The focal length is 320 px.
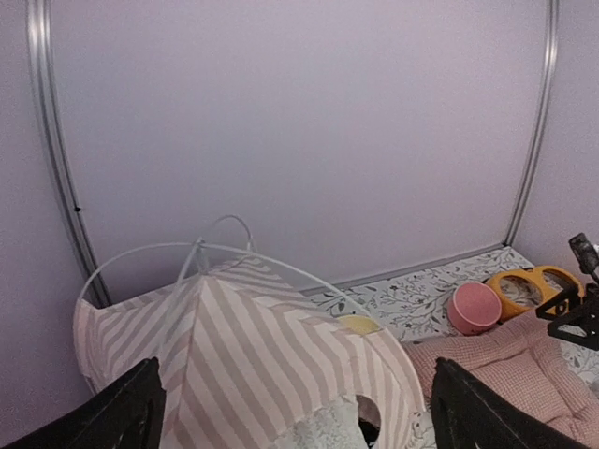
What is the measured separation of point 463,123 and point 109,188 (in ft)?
2.56

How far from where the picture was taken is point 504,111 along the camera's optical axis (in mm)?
694

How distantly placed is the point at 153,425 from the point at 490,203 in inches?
38.53

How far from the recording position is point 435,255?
844 millimetres

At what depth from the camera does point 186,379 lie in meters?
0.18

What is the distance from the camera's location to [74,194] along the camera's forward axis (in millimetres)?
490

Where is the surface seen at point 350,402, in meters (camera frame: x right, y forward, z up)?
(0.048, 0.254, -0.165)

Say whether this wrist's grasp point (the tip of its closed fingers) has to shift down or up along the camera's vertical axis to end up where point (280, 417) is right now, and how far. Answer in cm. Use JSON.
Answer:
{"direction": "down", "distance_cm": 9.1}

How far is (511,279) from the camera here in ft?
2.41

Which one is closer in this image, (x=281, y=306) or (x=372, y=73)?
(x=281, y=306)

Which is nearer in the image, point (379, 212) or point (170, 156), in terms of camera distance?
point (170, 156)

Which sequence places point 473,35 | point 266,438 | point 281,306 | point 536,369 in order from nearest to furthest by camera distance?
point 266,438
point 281,306
point 536,369
point 473,35

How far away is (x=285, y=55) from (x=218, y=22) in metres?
0.13

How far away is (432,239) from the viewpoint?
2.664 feet

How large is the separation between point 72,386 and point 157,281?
11.38 inches

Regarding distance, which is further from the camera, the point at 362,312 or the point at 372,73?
the point at 362,312

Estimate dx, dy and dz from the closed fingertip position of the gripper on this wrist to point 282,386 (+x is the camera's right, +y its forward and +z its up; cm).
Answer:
(-1.1, 11.6, -6.9)

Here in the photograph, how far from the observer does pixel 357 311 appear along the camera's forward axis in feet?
2.19

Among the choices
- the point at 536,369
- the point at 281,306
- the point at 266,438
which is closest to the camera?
the point at 266,438

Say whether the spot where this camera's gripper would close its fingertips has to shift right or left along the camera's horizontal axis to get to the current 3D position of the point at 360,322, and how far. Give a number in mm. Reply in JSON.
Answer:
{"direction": "right", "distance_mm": 126}

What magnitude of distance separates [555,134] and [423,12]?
0.56 metres

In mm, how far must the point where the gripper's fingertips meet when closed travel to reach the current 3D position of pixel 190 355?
128

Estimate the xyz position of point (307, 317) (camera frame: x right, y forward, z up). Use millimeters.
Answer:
(8, 246, -77)

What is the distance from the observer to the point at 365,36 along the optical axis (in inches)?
20.48

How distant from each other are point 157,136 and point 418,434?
66.0 centimetres

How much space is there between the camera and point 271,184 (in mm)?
606

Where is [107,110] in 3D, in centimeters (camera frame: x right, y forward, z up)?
(-31.9, 45.1, 18.4)
